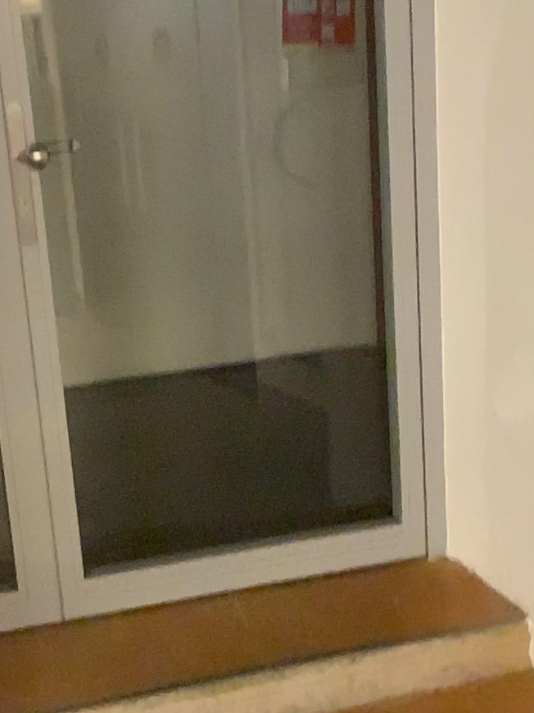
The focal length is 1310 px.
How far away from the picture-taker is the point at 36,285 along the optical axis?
276cm

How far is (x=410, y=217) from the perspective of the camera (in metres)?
2.91

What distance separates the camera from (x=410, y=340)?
2981 mm

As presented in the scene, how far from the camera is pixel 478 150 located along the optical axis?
281cm

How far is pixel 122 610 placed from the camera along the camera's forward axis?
9.27ft

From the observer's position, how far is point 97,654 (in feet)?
8.75

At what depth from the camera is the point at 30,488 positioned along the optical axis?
9.28ft

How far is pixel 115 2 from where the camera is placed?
485 centimetres

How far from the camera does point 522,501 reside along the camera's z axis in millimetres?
2822
